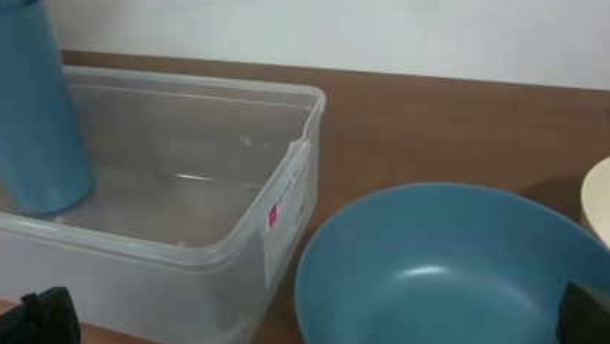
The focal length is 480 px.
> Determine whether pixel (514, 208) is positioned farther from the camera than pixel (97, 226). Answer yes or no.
No
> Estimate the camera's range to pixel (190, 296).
Pixel (190, 296) sits about 24.5 centimetres away.
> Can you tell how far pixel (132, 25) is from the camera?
About 70.4 centimetres from the camera.
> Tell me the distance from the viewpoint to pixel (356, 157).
46.4 centimetres.
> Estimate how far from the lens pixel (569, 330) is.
About 9.4 centimetres from the camera.
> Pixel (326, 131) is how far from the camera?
Roughly 50.7 centimetres from the viewpoint.
